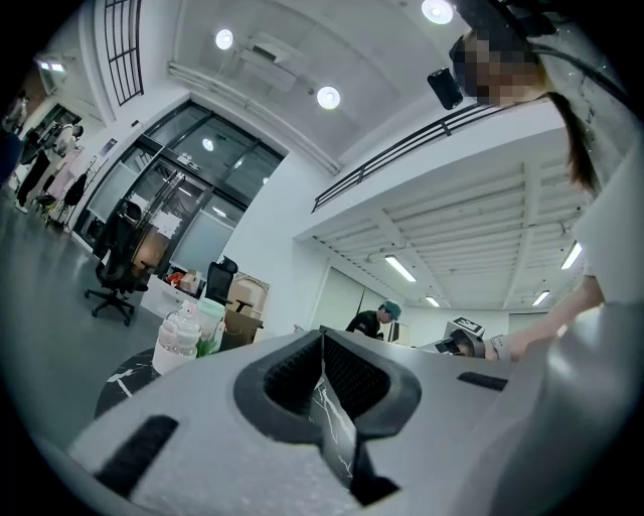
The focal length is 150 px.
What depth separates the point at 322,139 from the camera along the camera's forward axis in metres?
3.532

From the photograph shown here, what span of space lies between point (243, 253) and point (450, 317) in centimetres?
655.9

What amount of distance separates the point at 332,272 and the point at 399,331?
3.922m

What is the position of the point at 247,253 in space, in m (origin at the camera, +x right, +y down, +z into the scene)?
(-1.499, -0.077, 2.838)

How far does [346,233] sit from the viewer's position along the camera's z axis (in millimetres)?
3131

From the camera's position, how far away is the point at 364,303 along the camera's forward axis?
461.9cm

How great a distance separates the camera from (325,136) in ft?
11.293

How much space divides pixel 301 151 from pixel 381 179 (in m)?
3.093

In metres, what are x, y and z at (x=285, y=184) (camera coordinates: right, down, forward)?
(-0.909, -1.772, 3.454)

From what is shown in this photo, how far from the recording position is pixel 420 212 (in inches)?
75.24

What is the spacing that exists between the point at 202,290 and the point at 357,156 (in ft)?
15.826

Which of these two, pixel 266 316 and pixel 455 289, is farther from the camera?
pixel 455 289

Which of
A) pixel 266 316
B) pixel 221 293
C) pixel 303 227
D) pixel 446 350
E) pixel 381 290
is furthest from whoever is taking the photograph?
pixel 381 290

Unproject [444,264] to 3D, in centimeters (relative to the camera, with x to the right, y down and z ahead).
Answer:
(260.3, 15.5, 274.1)

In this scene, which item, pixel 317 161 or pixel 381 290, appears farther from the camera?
pixel 381 290

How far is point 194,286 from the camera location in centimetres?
209.5

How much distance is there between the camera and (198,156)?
2.515 m

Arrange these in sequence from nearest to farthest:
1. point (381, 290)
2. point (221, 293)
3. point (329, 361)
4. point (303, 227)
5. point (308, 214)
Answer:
point (329, 361) → point (221, 293) → point (303, 227) → point (308, 214) → point (381, 290)

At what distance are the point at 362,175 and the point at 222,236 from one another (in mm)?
3004

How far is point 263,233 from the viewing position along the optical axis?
3.067 m

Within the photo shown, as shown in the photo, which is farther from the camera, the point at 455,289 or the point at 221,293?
the point at 455,289

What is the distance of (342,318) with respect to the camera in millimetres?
4085

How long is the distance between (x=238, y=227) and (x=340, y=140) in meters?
3.369
